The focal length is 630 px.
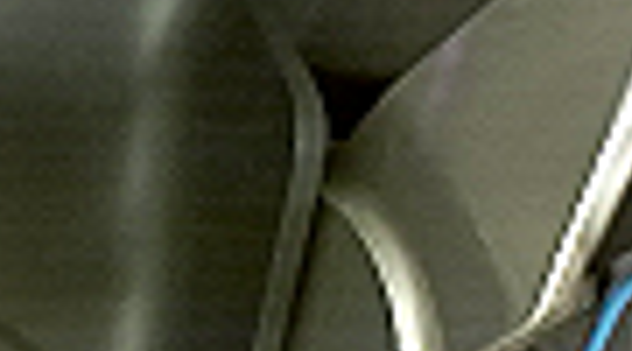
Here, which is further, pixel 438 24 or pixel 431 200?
pixel 438 24

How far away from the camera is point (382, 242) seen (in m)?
0.176

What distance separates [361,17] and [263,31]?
10.1 centimetres

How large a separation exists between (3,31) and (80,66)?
0.022 m

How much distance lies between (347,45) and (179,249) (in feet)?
0.406

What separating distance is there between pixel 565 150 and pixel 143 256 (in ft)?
0.401

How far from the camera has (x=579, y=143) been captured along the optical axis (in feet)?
0.503

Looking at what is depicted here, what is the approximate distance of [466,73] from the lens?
172 millimetres

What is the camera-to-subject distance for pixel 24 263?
0.174m

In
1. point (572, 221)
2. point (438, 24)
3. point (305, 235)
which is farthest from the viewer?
point (438, 24)

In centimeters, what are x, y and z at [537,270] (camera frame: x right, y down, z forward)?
(5.2, 2.3, 15.5)

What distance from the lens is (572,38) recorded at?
0.519 ft

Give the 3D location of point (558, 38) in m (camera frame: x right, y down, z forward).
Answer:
(0.057, -0.032, 0.160)

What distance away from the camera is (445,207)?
170 millimetres

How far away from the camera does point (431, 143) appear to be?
17.5 cm

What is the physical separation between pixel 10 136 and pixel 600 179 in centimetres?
14.9

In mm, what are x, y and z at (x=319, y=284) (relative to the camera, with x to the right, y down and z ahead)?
(1, 33, 191)

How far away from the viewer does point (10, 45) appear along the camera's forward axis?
162 mm

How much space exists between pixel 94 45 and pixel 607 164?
0.443ft

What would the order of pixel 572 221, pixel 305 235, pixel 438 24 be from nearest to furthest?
1. pixel 572 221
2. pixel 305 235
3. pixel 438 24

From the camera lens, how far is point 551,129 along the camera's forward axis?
157 millimetres

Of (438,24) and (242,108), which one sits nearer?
(242,108)

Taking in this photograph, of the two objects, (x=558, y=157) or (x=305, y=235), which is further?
(x=305, y=235)
